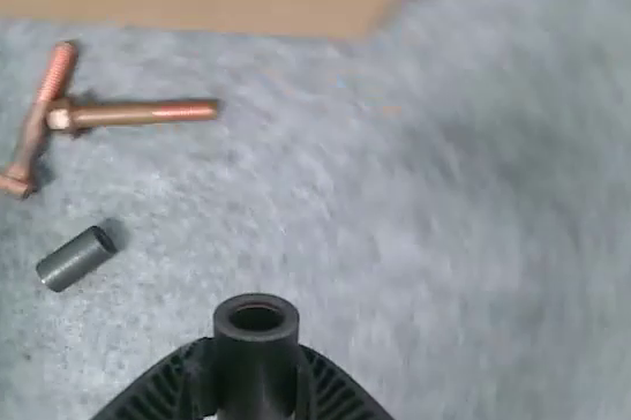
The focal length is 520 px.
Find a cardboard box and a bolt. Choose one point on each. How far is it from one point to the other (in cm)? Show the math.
Cardboard box: pixel (291, 15), depth: about 22.4 cm
Bolt: pixel (16, 180), depth: about 24.4 cm
Difference in the image plane: about 14.4 cm
Depth difference = 24.4 - 22.4 = 2.0 cm
Total distance = sqrt(difference in the image plane^2 + depth difference^2) = sqrt(14.4^2 + 2.0^2) = 14.5 cm
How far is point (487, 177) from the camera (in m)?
0.259
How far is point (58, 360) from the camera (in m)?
0.272
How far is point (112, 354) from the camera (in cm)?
27.2
